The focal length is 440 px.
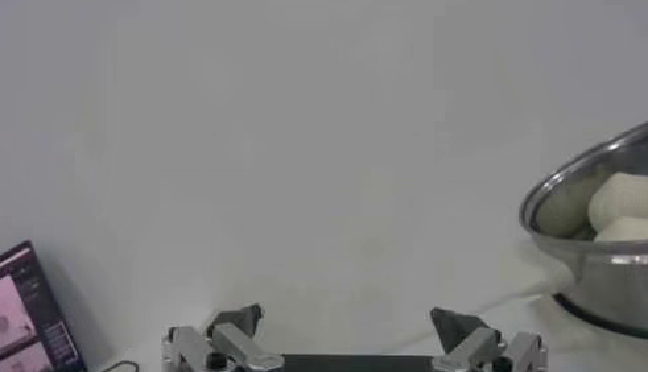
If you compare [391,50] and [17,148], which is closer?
[391,50]

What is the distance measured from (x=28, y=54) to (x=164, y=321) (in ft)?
1.670

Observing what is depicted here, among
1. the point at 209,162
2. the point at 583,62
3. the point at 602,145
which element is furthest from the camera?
the point at 209,162

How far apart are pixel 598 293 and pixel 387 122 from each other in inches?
16.87

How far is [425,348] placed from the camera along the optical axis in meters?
0.673

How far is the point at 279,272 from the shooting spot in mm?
732

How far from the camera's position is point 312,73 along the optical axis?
68.9 centimetres

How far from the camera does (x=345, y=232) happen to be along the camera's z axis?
28.01 inches

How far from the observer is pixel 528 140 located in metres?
0.657

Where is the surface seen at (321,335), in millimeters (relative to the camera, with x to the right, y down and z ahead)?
(-4, 257, 734)

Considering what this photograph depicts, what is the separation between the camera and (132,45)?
28.39 inches

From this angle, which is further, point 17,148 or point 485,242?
point 17,148

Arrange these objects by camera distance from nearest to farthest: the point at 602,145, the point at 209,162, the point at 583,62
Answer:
1. the point at 602,145
2. the point at 583,62
3. the point at 209,162

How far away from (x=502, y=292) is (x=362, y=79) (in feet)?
1.332

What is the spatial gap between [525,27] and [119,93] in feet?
2.121

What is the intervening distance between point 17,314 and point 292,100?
23.54 inches

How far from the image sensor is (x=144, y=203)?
0.748 metres

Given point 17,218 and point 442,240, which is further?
point 17,218

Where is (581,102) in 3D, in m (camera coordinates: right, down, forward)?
(0.380, -0.123, 0.636)

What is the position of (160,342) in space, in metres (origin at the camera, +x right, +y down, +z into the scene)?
(-0.269, 0.257, 0.703)

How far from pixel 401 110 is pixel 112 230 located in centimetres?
53.4

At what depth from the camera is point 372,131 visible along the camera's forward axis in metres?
0.688

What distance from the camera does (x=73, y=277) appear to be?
0.778 m
